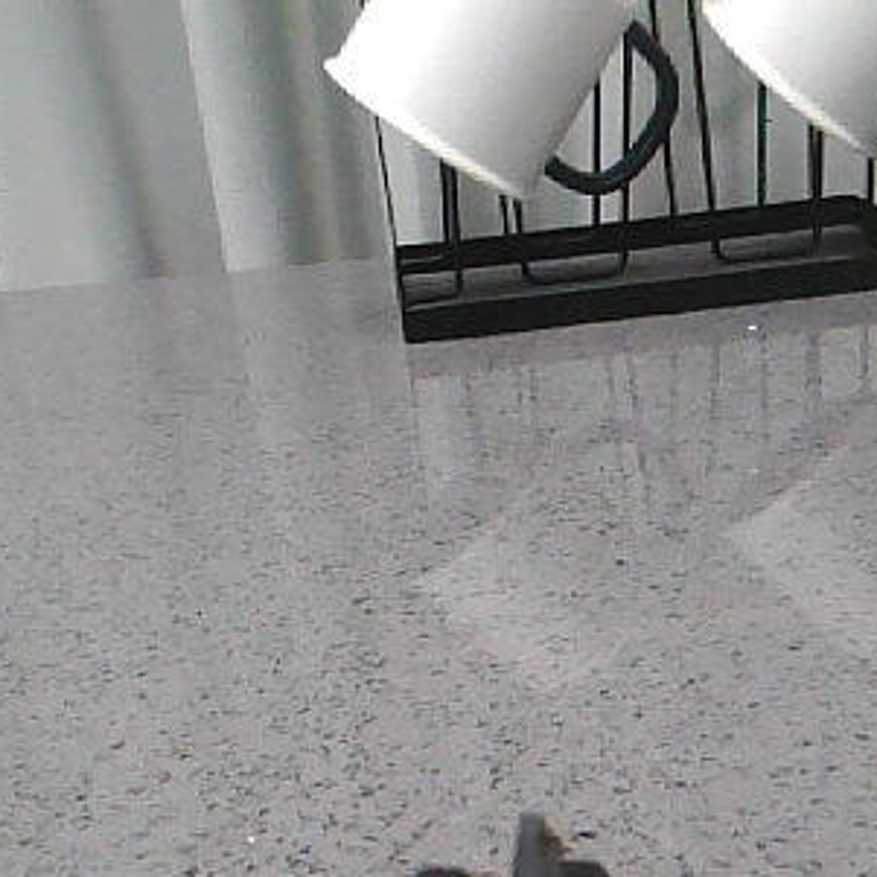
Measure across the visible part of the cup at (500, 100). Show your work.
Physical size: about 12.7 cm
Opposite edges: (356, 100), (677, 100)
Apparent size = 677 - 356 = 321 px
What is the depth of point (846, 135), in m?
0.540
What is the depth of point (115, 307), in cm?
70.0
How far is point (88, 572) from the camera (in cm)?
39.9
